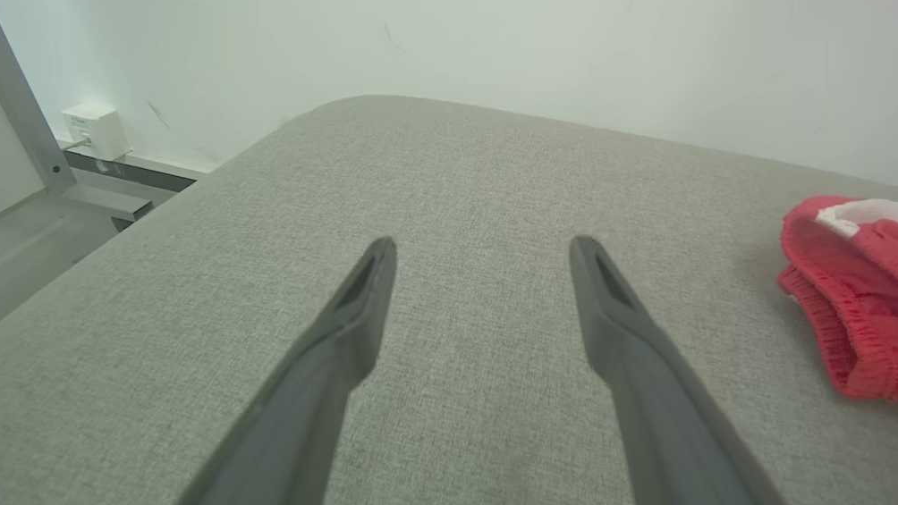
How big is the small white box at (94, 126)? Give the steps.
Physical size ≈ 11.5 cm
Opposite edges: (86, 103), (106, 159)
Apparent size = √((106 − 86)² + (159 − 103)²) = 59 px
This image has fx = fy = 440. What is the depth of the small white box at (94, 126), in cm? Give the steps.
Depth = focal length × physical size / apparent size = 440 × 11.5 / 59 = 85.8 cm
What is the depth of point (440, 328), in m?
0.217
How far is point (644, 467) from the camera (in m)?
0.067
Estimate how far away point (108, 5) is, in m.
0.690
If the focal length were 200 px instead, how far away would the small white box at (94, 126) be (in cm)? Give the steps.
Depth = focal length × physical size / apparent size = 200 × 11.5 / 59 = 39.0 cm
